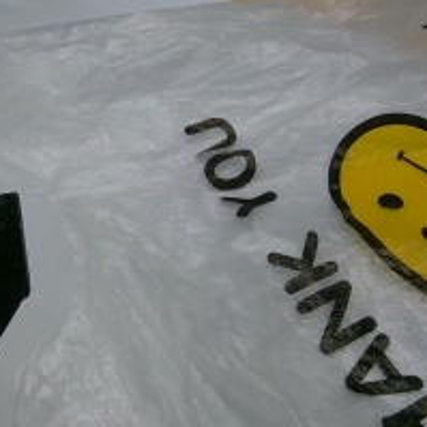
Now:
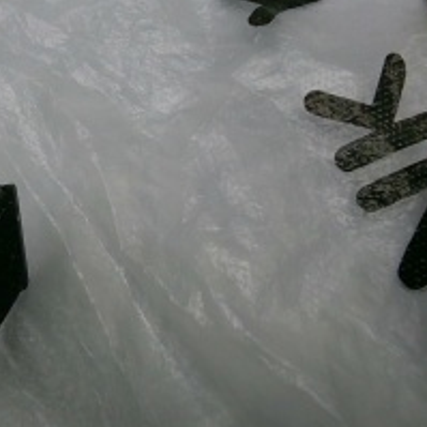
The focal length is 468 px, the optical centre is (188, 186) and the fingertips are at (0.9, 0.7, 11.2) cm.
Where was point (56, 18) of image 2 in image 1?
[133, 216]
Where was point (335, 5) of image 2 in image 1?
[283, 202]
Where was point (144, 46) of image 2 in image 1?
[182, 230]
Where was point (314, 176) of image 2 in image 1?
[274, 297]
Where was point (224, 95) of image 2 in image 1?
[226, 255]
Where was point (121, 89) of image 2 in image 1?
[171, 254]
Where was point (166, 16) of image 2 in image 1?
[192, 213]
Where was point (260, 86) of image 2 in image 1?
[244, 250]
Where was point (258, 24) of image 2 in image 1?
[241, 216]
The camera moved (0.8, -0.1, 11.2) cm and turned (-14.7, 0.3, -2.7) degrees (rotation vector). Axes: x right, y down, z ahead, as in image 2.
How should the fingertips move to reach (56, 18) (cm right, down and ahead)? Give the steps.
Same point in image 1: (133, 216)
Lens distortion: small
With the camera's turn undone = (133, 216) rotated by (14.7, -0.3, 2.7) degrees = (131, 92)
Disparity in x = 131 - 56 = 75 px
Pixels from centre = 131 - 188 = -57 px
Depth = (focal length · move right - pixels from centre · move ahead) / disparity = (468 · 0.8 - (-57) · 11.2) / 75 = (374.4 - (-638.4)) / 75 = 1012.8 / 75 = 13.5 cm
Right of the camera = (x - centre x) · depth / focal length = (56 - 188) · 13.5 / 468 = -3.8 cm
Down from the camera = (y - centre y) · depth / focal length = (18 - 186) · 13.5 / 468 = -4.8 cm
From the fingertips = (right, down, depth) - fingertips = (-3.8, -4.8, 13.5) - (0.9, 0.7, 11.2) = (-4.7, -5.5, 2.3) cm
Between the fingers? no
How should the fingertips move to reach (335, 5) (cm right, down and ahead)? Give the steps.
Same point in image 1: (283, 202)
Lens distortion: small
With the camera's turn undone = (283, 202) rotated by (14.7, -0.3, 2.7) degrees = (285, 85)
Disparity in y = 85 - 5 = 80 px
Pixels from centre = 85 - 186 = -101 px
Depth = (focal length · move down - pixels from centre · move ahead) / disparity = (468 · (-0.1) - (-101) · 11.2) / 80 = (-46.8 - (-1131.2)) / 80 = 1084.4 / 80 = 13.6 cm
Right of the camera = (x - centre x) · depth / focal length = (335 - 188) · 13.6 / 468 = 4.3 cm
Down from the camera = (y - centre y) · depth / focal length = (5 - 186) · 13.6 / 468 = -5.3 cm
From the fingertips = (right, down, depth) - fingertips = (4.3, -5.3, 13.6) - (0.9, 0.7, 11.2) = (3.4, -6.0, 2.4) cm
Between the fingers? no
